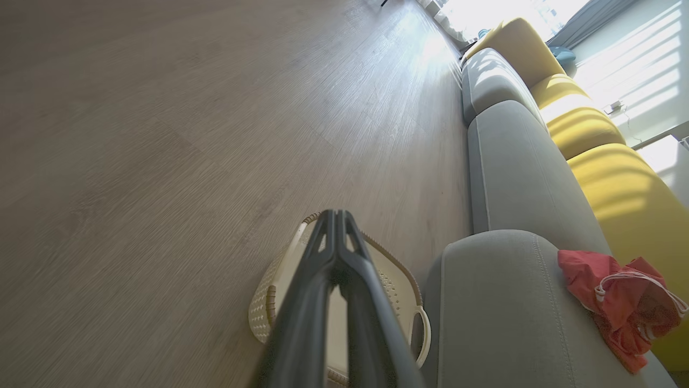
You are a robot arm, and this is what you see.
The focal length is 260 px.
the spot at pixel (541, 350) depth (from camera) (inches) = 16.6
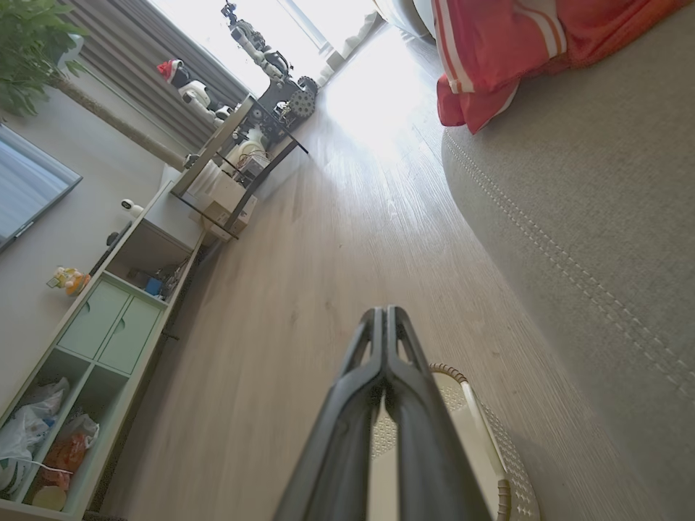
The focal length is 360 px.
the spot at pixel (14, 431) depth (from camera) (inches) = 50.3
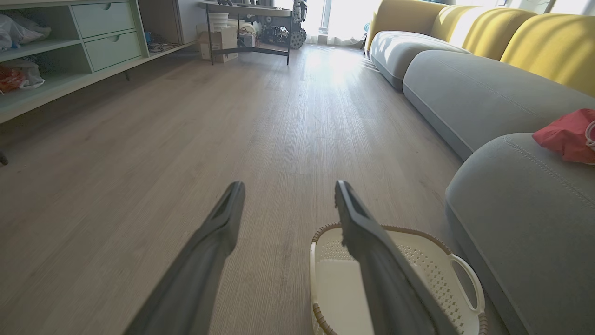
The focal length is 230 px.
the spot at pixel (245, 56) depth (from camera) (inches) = 97.6
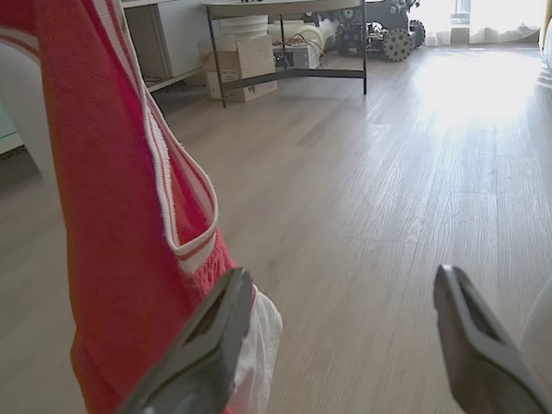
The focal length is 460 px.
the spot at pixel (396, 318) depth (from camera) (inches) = 33.5
